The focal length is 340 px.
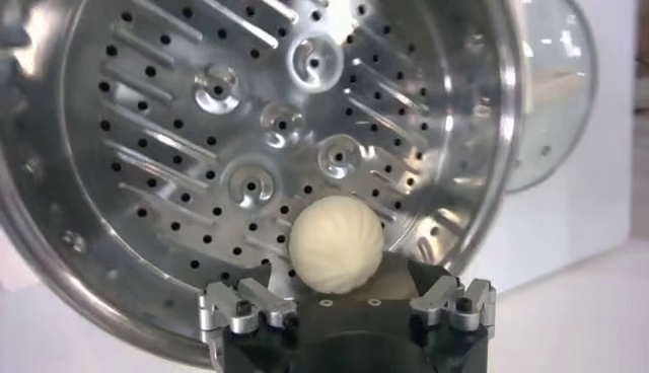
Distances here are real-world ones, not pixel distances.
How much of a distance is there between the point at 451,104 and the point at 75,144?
274 mm

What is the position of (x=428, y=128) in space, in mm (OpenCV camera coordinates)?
(85, -54, 280)

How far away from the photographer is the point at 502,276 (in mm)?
536

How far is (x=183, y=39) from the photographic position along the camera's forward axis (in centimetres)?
22.1

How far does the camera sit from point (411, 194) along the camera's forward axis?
286 millimetres

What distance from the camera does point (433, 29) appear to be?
25.4 cm

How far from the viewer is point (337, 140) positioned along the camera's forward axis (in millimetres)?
262

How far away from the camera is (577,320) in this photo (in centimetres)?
46.1

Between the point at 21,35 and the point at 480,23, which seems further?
the point at 480,23

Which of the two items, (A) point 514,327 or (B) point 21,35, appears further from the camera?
(A) point 514,327

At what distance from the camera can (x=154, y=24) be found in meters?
0.215

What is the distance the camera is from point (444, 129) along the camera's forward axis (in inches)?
11.00

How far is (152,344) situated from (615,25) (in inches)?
26.73

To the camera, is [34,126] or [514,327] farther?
[514,327]

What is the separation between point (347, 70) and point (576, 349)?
451 mm

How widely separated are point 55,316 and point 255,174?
319 mm

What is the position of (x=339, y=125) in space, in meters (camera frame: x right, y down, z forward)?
(0.009, -0.053, 0.260)

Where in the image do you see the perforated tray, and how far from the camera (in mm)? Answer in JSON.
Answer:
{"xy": [204, 153], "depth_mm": 241}
